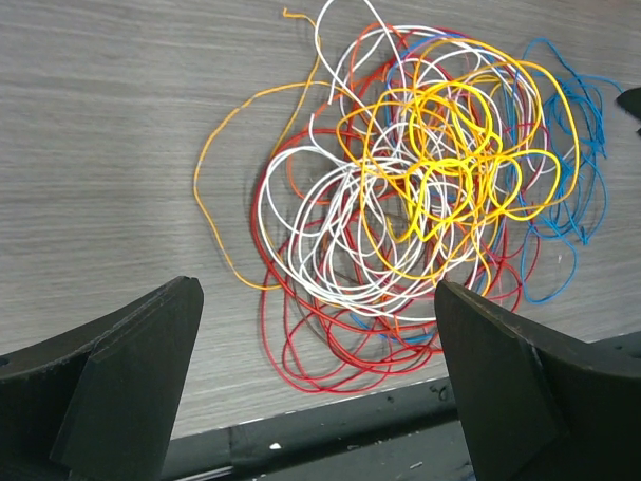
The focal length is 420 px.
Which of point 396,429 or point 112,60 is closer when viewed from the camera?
point 112,60

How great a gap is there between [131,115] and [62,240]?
85mm

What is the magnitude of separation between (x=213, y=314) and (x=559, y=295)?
34.8cm

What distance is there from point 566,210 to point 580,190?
0.028 m

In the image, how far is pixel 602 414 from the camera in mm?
61

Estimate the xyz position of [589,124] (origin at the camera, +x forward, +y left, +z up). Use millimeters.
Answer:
(424, -281, 121)

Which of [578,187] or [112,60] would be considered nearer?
[112,60]

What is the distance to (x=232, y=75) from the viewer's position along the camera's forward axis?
10.96 inches

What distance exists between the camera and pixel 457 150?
32.9 centimetres

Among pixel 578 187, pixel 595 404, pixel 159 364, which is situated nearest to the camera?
pixel 595 404

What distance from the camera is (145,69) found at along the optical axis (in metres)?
0.257

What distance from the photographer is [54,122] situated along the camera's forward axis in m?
0.240

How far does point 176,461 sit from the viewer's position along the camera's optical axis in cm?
28.9

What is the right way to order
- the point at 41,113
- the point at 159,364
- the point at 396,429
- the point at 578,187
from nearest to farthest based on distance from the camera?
the point at 159,364 → the point at 41,113 → the point at 396,429 → the point at 578,187

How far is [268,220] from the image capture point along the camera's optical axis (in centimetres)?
29.3

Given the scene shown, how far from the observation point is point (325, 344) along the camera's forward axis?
1.006 feet

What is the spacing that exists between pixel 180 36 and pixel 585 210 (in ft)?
1.372

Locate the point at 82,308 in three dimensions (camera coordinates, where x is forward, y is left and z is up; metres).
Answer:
(0.251, 0.144, -0.041)

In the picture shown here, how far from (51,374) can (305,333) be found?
0.249 metres

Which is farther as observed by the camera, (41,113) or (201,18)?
(201,18)

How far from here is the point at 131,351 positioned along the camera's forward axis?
96 millimetres

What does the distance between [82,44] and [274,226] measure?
0.159m

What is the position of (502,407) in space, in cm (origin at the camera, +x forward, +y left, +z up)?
(9.4, -4.2, -3.8)
